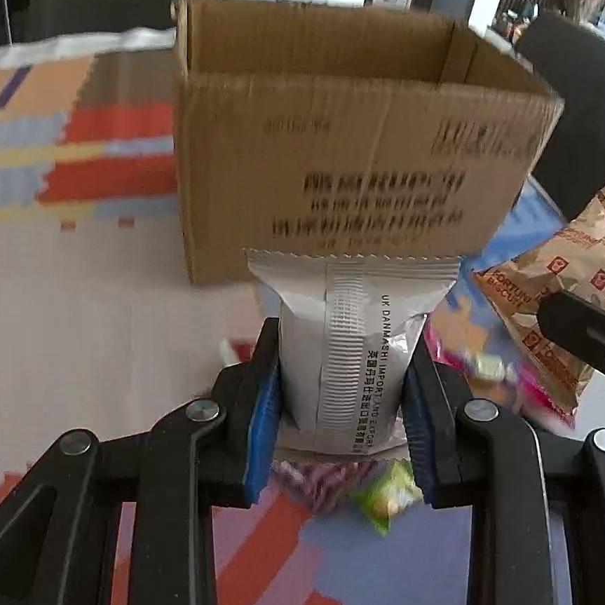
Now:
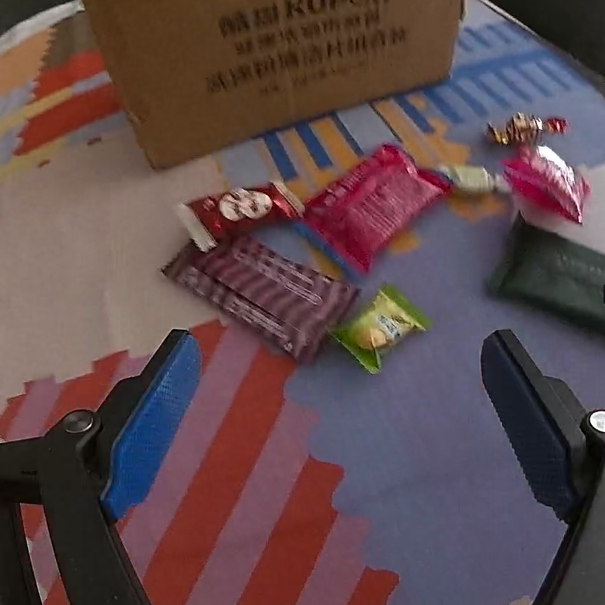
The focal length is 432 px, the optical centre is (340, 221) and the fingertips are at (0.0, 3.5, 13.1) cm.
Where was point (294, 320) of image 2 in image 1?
[318, 477]
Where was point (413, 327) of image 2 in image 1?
[420, 498]
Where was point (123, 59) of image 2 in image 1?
[201, 181]
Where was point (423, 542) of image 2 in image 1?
out of view
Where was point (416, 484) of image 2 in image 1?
out of view
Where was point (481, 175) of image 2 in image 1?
[497, 365]
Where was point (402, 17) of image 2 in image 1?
[465, 203]
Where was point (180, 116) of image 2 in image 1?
[236, 247]
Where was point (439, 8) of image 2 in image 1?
[498, 200]
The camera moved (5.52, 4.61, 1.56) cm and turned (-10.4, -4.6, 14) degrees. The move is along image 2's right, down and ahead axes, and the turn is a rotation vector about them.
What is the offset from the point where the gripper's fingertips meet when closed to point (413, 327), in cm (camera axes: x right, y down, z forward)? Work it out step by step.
Match in image 1: (420, 498)
Lens distortion: too large to triangulate
Depth ≈ 20.0 cm
Right of the camera ≈ 3.5 cm
Down from the camera ≈ 5.1 cm
Offset = (right, down, depth) - fingertips = (3.5, 5.1, 20.0) - (0.0, 3.5, 13.1) = (3.5, 1.6, 6.9) cm
Between the fingers? no
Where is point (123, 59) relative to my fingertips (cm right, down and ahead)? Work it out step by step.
Match in image 1: (201, 181)
Lens distortion: too large to triangulate
Depth ≈ 20.1 cm
Right of the camera ≈ -11.8 cm
Down from the camera ≈ -8.8 cm
Offset = (right, down, depth) - fingertips = (-11.8, -8.8, 20.1) - (0.0, 3.5, 13.1) = (-11.8, -12.3, 7.0) cm
Between the fingers? no
